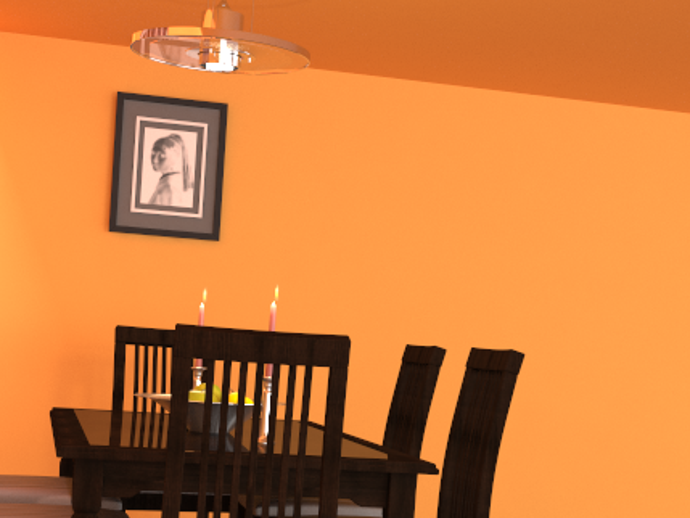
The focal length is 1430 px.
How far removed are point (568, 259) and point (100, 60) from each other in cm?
174

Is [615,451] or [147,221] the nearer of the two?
[147,221]

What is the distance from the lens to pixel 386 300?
194 inches

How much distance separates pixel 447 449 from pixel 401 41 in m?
1.65

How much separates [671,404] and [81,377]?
2106 mm

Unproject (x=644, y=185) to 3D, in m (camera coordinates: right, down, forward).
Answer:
(1.08, -0.26, 5.15)

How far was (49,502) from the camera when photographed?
3.23 m

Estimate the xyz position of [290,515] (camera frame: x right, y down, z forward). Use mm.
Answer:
(-129, 604, 3330)

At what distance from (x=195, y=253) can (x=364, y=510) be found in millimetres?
1636

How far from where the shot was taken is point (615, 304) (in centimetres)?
510

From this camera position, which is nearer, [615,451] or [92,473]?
[92,473]

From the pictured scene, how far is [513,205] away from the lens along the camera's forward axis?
5043 mm

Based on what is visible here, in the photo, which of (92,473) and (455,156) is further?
(455,156)

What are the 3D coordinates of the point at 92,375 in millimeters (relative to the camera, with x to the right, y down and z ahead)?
(-828, 385, 4709)

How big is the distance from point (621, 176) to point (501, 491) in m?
1.21

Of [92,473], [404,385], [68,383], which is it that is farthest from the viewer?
[68,383]

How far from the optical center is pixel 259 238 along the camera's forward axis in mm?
4846

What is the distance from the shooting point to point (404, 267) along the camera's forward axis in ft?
16.2

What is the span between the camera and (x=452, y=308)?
498cm

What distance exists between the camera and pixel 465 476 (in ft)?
9.94

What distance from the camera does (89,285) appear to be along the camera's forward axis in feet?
15.5

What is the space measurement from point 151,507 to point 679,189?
2.46 metres

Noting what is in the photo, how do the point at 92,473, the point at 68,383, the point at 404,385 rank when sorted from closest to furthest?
the point at 92,473 < the point at 404,385 < the point at 68,383
